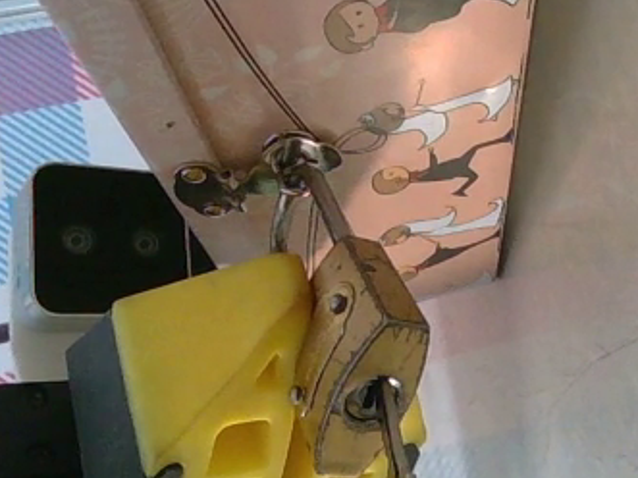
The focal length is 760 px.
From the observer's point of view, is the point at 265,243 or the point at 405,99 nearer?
the point at 405,99

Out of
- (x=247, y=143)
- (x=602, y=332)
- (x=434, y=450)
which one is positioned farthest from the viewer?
(x=434, y=450)

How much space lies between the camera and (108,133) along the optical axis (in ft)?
2.684

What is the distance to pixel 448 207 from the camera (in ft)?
0.686

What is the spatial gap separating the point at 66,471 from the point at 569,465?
5.92 inches

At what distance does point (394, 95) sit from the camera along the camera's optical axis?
0.161 m

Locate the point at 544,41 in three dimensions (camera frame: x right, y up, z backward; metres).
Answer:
(0.056, 0.049, -0.184)

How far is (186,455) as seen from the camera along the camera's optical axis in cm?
12.4

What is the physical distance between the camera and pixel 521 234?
23.5 centimetres

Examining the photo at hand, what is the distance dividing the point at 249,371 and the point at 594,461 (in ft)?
0.435

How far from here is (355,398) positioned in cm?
11.3

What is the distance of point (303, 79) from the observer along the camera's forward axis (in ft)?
0.489

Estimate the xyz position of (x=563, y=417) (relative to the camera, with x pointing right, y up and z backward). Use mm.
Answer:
(77, -56, -231)

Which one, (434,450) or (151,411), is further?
(434,450)

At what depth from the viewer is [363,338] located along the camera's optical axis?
0.109m

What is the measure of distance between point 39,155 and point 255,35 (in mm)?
732

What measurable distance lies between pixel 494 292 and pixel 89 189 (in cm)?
14.9

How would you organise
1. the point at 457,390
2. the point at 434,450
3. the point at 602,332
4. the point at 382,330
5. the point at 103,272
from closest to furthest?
the point at 382,330, the point at 602,332, the point at 103,272, the point at 457,390, the point at 434,450

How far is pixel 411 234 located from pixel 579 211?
0.050 m

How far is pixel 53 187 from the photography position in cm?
20.7

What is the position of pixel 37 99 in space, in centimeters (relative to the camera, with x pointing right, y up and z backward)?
(-29.1, 14.6, -82.2)

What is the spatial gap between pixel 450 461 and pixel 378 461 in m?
0.343

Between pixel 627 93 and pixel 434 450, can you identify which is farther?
pixel 434 450
